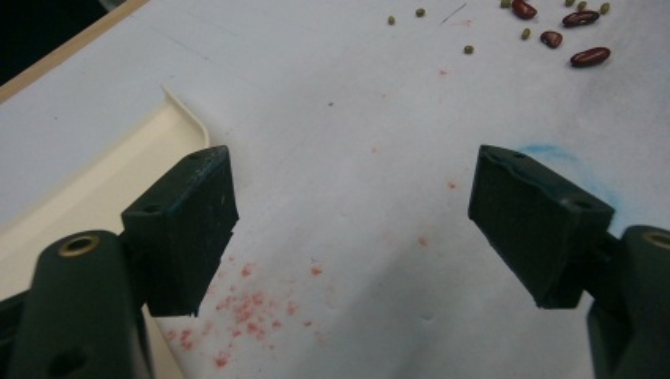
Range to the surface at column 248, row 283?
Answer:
~15.0 centimeters
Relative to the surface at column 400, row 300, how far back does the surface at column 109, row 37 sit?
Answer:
~19.0 centimeters
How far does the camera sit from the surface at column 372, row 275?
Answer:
~13.8 centimeters
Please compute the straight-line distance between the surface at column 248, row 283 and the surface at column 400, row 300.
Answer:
~6.6 centimeters
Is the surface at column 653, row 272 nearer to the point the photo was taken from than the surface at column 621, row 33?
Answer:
yes
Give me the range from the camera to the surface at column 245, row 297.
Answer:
~14.7 centimeters
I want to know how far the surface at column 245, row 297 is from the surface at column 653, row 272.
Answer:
~13.2 centimeters
